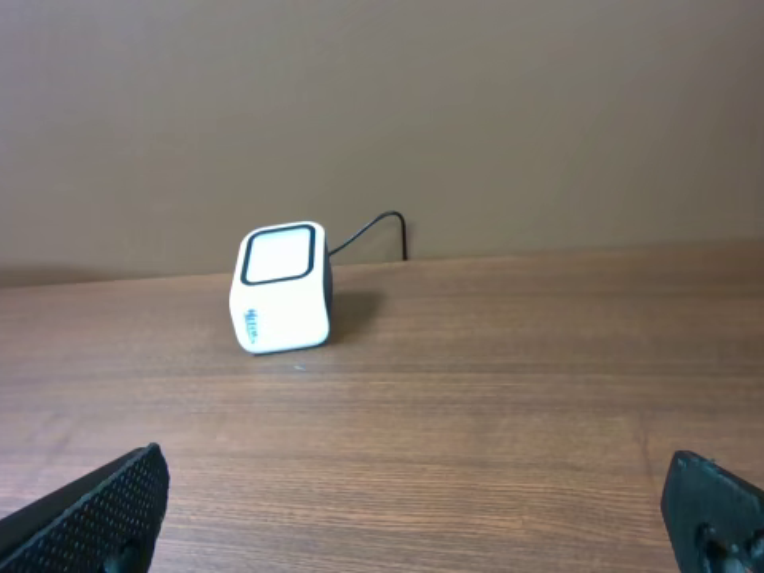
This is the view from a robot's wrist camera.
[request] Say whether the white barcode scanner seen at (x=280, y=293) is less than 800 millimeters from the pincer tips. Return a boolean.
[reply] true
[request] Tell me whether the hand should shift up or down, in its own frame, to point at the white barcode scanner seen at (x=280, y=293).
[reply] down
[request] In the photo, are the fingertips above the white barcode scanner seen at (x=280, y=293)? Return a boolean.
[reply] false
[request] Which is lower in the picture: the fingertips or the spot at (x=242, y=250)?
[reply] the fingertips
